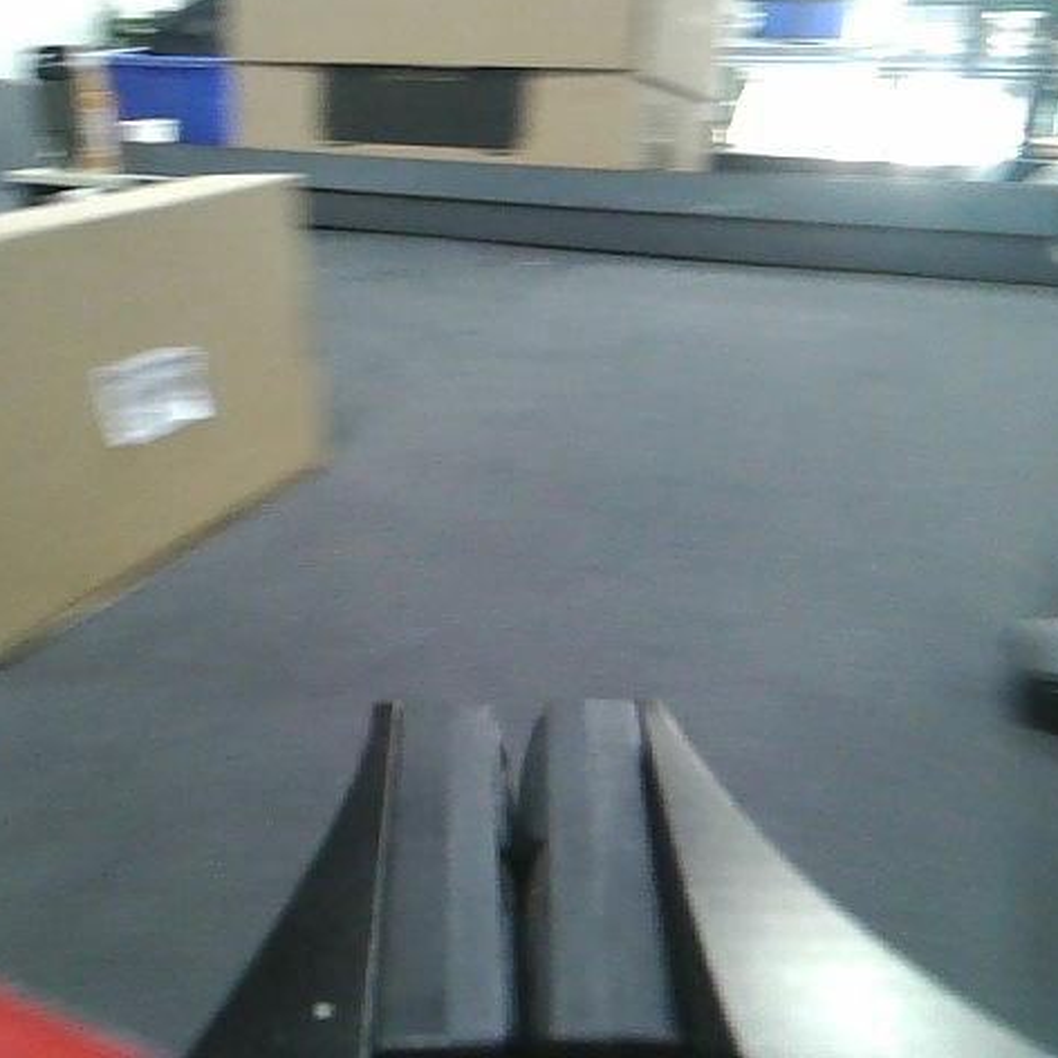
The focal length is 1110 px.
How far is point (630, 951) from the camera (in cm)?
8.3
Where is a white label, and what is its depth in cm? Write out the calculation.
Location: (153, 393)
Opposite edges: (142, 352), (166, 436)
Size in the image = √((166 − 142)² + (436 − 352)²) = 87 px
Physical size ≈ 4.3 cm
Depth = focal length × physical size / size in the image = 1110 × 4.3 / 87 = 54.9 cm
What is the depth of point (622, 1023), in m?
0.077
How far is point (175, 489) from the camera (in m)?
0.506
